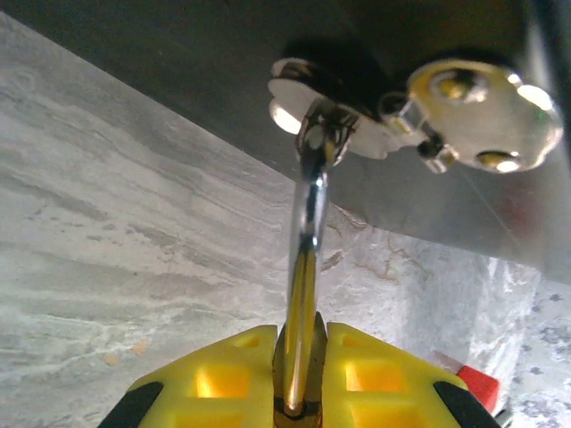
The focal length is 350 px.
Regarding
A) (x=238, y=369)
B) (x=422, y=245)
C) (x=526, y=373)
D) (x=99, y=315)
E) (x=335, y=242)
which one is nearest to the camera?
(x=238, y=369)

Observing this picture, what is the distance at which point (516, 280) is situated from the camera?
1.260 ft

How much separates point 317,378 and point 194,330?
5.4 cm

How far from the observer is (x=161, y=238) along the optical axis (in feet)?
0.319

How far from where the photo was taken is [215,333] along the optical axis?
11.6cm

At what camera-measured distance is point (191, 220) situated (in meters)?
0.102

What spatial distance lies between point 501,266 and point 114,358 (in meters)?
0.347

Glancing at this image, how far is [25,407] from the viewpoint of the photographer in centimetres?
8.2

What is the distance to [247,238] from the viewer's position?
0.118 metres

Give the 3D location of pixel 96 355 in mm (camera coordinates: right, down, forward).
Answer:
(-51, 37, 91)

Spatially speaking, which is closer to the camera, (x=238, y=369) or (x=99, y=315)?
(x=238, y=369)

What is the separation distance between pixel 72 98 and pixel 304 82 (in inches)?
2.24

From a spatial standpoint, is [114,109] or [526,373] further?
[526,373]

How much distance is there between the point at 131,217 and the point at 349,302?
11.1 cm

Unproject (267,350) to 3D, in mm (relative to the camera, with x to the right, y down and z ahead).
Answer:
(-5, 29, 75)

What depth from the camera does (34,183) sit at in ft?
0.246

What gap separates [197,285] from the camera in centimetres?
10.8

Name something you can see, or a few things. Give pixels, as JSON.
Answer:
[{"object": "padlock", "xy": [303, 268]}, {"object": "key", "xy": [487, 111]}]
